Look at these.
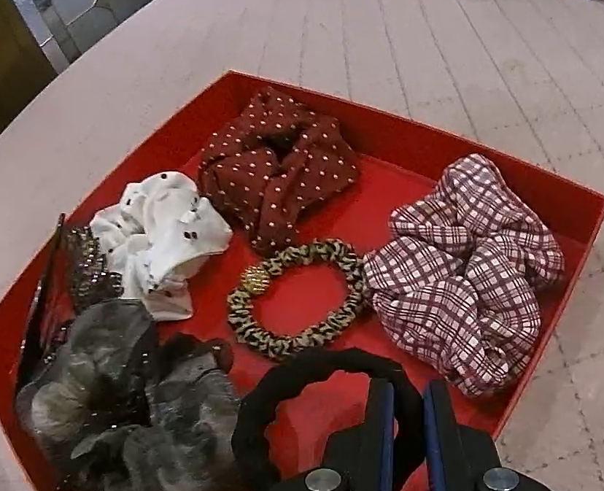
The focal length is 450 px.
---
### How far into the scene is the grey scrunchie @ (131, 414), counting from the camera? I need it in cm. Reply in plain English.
Depth: 15.2 centimetres.

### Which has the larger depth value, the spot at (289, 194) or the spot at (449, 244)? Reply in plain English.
I think the spot at (289, 194).

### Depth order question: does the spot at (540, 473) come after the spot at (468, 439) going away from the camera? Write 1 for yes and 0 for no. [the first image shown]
1

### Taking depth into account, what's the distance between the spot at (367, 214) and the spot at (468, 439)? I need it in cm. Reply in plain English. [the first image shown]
I'd say 14.1 centimetres.

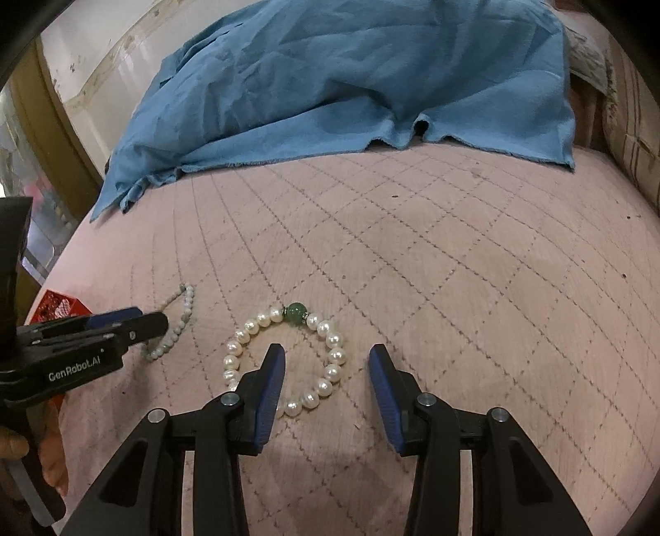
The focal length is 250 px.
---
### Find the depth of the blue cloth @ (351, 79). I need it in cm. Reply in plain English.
It's 24.1 centimetres away.

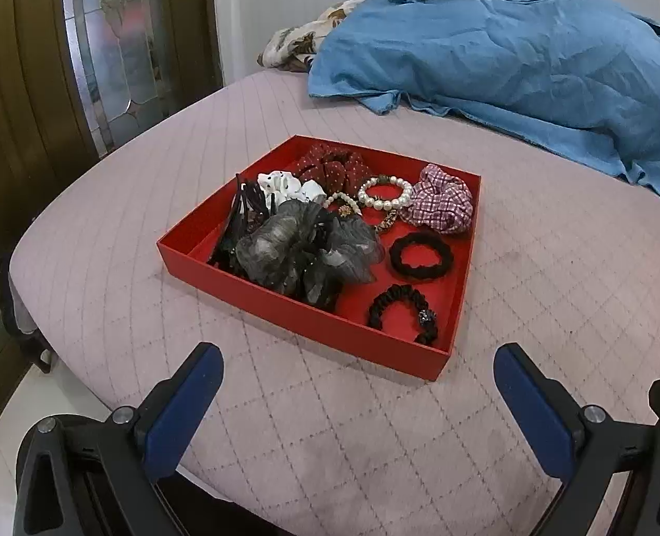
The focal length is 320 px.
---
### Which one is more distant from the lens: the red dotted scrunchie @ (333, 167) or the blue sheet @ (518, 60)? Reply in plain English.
The blue sheet, by depth.

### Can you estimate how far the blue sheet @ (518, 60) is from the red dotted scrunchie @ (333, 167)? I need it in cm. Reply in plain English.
Estimated: 45.4 centimetres.

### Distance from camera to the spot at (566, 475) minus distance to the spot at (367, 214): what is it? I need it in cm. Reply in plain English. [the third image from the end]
-9.0 centimetres.

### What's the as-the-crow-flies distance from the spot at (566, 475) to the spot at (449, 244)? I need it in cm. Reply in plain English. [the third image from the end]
It's about 9.8 centimetres.

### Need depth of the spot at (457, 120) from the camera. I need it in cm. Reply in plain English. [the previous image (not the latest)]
Its depth is about 24.8 centimetres.

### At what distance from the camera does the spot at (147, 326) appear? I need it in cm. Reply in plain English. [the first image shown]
Somewhere near 16.0 centimetres.

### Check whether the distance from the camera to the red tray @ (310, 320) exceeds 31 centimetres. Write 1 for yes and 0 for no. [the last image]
0

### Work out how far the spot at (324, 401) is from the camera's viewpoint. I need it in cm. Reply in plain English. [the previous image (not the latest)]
It's 11.4 centimetres away.

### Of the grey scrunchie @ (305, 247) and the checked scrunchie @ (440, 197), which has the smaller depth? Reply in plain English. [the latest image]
It looks like the grey scrunchie is nearer.

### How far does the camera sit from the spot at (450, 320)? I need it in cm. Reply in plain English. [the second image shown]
Roughly 12.1 centimetres from the viewpoint.

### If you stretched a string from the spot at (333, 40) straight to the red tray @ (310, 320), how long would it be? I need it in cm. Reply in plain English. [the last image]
~67.5 centimetres

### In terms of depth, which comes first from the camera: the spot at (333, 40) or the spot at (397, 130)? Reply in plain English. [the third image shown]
The spot at (397, 130), it seems.

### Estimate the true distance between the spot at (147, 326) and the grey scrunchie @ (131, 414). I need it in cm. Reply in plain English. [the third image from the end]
I'd say 3.3 centimetres.

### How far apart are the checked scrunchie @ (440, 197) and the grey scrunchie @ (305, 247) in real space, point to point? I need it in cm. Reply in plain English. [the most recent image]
~13.9 centimetres

